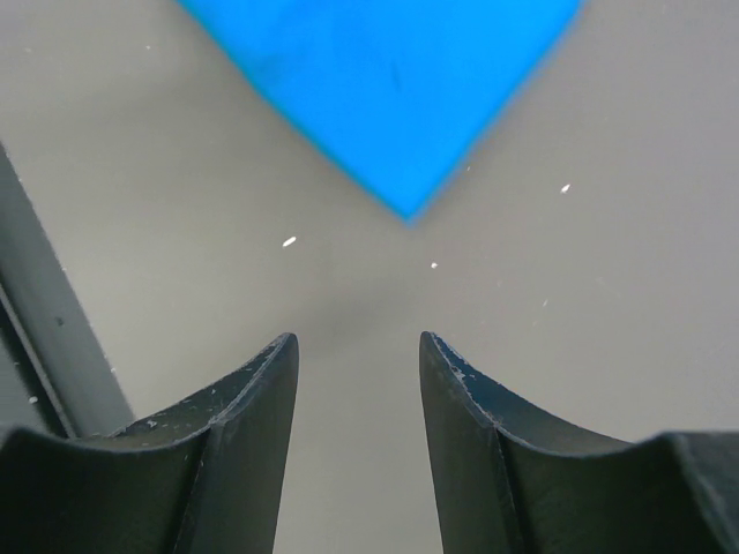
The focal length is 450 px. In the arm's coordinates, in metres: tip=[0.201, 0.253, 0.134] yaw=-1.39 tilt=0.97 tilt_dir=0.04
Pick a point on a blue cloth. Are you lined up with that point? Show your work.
Blue cloth: at (394, 85)
Where the gripper would land if it went straight down: (318, 331)
Offset right in the image ≈ 0.039 m
Offset up in the image ≈ 0.142 m
Image right, in the arm's axes = (cos(yaw), sin(yaw)) = (cos(-1.39), sin(-1.39)) = (0.180, -0.984)
Image up, in the arm's axes = (-sin(yaw), cos(yaw)) = (0.984, 0.180)
Move = offset right × image right + offset up × image up = 0.039 × (0.180, -0.984) + 0.142 × (0.984, 0.180) = (0.147, -0.013) m
Target = tip + move = (0.201, 0.253) + (0.147, -0.013) = (0.348, 0.240) m
Distance to move = √(0.147² + (-0.013)²) = 0.148 m
Lined up (within 0.02 m)? 0.148 ≥ 0.02, so no
